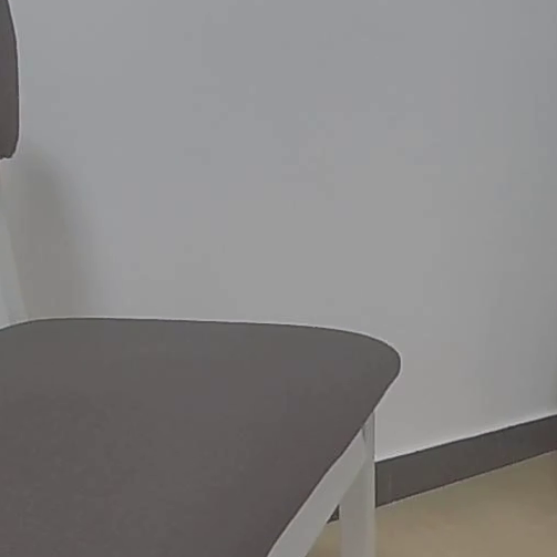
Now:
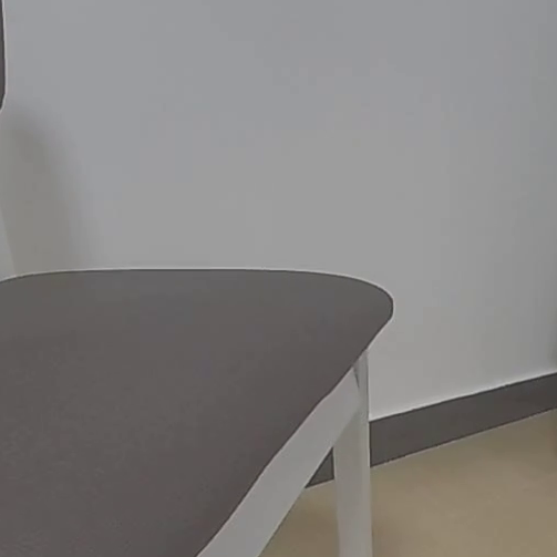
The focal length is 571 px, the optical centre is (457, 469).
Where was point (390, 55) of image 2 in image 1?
[398, 102]
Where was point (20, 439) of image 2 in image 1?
[39, 505]
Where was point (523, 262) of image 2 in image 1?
[527, 306]
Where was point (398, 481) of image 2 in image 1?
[401, 521]
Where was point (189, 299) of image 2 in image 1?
[201, 354]
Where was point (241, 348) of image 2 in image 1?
[254, 411]
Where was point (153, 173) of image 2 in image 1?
[164, 216]
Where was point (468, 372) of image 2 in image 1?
[472, 414]
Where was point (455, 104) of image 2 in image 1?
[462, 150]
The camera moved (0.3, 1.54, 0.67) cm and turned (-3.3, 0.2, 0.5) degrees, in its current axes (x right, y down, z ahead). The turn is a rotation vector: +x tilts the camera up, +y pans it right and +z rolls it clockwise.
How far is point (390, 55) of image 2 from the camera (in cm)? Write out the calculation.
Match in image 1: (398, 102)
Lens distortion: too large to triangulate
Depth ≈ 70.0 cm
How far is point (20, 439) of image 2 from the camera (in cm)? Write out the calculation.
Match in image 1: (39, 505)
Lens distortion: too large to triangulate
Depth ≈ 17.6 cm
